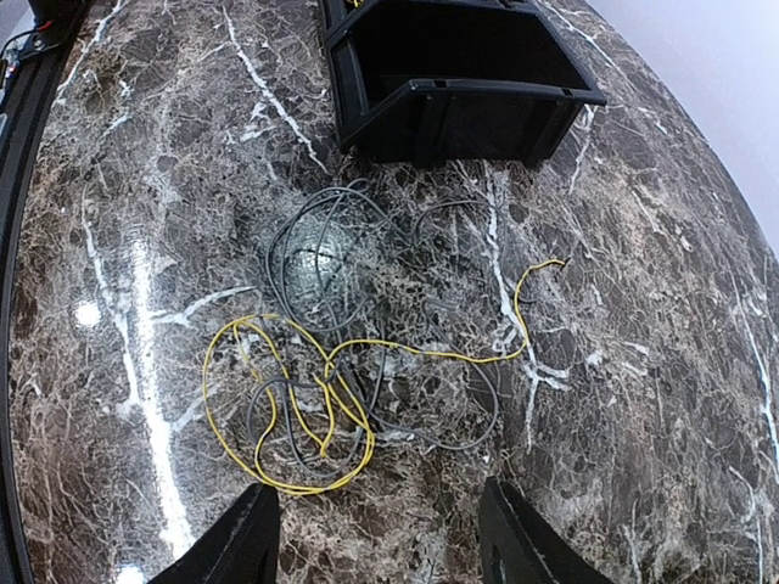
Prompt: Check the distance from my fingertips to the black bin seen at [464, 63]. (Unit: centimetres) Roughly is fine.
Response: 35 centimetres

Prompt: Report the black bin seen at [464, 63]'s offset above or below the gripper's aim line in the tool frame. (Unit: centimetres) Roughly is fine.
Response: up 13 centimetres

